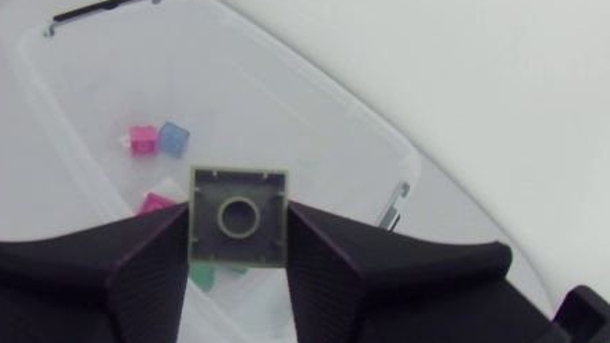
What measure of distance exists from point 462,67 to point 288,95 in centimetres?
32.7

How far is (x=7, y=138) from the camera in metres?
0.260

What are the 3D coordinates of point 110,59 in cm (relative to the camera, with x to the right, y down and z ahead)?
(-18.0, -10.3, 24.0)

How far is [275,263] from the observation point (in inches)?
3.94

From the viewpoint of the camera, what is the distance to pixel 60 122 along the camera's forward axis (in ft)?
0.434

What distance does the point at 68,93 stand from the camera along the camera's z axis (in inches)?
8.77

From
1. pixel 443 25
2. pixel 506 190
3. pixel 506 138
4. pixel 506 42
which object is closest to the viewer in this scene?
pixel 506 42

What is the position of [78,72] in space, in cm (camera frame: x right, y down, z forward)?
(-20.0, -8.4, 21.9)

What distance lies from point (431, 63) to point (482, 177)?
221 mm

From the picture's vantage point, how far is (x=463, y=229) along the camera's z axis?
1.544 ft

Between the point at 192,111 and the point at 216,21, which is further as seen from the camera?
the point at 192,111

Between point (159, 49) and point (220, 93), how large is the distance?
0.266 feet

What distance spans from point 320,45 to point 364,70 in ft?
0.324

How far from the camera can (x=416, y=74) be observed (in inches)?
19.14

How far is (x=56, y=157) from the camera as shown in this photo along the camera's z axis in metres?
0.283

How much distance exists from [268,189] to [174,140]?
0.265m

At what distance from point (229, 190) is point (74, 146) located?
0.318ft

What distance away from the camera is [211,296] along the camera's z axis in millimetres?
282

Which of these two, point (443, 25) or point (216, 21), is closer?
point (216, 21)

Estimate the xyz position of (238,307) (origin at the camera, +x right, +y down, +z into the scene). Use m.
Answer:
(-0.059, 0.136, 0.287)

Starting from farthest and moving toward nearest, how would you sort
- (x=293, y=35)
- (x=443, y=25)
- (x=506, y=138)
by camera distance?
(x=293, y=35)
(x=506, y=138)
(x=443, y=25)

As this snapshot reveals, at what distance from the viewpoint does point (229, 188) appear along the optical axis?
0.103 meters

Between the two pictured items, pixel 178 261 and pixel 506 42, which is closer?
pixel 178 261
